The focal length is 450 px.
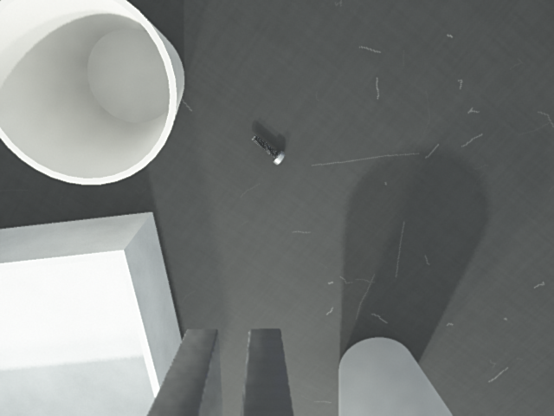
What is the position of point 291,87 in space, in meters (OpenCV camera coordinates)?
(0.009, -0.078, 0.288)

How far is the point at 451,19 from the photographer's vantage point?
0.274 metres

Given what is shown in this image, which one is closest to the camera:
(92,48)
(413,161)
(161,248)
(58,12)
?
(58,12)

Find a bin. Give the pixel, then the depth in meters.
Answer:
[84,318], 0.344 meters

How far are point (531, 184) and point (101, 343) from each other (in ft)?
1.120

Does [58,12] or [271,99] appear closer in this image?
[58,12]

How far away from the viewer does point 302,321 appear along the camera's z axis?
34.8cm

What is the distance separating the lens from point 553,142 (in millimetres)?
300

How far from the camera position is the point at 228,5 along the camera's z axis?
0.891 ft

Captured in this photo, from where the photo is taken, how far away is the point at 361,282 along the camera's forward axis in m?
0.336

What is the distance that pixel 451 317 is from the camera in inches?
13.65

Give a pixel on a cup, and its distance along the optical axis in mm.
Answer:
(85,87), 279 mm

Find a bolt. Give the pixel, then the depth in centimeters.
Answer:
[269, 150], 29.6 centimeters

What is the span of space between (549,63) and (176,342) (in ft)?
1.053

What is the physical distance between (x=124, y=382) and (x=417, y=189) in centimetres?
27.7

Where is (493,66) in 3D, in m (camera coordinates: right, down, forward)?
(0.138, -0.090, 0.284)

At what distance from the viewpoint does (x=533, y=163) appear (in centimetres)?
30.5

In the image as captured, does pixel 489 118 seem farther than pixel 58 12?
Yes

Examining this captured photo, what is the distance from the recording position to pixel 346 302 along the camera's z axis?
34.2 cm

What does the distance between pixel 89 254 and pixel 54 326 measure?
0.126m
